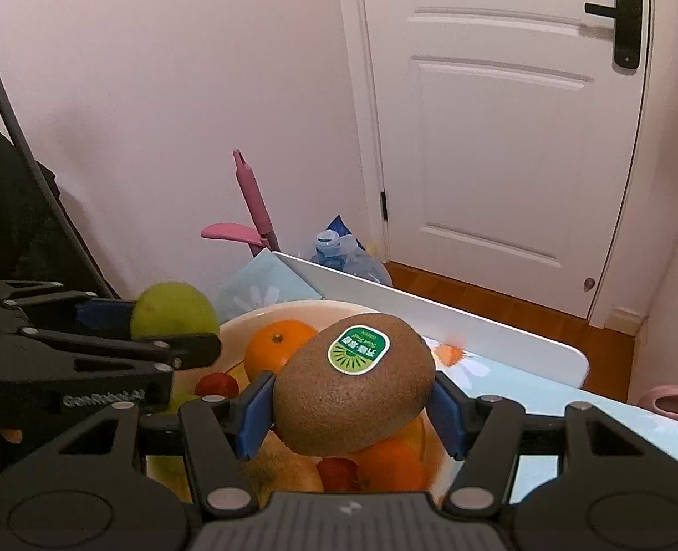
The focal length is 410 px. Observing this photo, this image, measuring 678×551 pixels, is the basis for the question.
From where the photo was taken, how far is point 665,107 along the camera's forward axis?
69.1 centimetres

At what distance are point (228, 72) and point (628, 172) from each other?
100.3 centimetres

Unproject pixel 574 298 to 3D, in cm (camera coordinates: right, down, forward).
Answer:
(76.6, 7.3, 119.6)

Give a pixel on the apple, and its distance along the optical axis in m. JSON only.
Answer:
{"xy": [174, 310], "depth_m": 0.208}

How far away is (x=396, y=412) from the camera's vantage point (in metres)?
0.12

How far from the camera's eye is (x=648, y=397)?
51.0cm

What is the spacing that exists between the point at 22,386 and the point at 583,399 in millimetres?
310

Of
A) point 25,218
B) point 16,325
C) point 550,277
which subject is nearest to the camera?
point 16,325

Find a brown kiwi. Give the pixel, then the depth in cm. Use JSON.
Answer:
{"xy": [355, 396], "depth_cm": 11.6}

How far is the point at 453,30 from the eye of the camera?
2.979 ft

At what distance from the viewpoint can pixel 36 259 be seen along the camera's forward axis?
438 millimetres

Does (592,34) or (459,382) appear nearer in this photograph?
(459,382)

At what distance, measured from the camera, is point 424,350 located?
13.4cm

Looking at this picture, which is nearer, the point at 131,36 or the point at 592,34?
the point at 131,36

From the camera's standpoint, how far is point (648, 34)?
614 millimetres

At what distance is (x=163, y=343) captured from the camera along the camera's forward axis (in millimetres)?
179

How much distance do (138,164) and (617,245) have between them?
3.979 ft

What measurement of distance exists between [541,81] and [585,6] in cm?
24.7

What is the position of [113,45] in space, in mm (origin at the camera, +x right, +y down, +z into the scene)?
(-393, -401, 559)
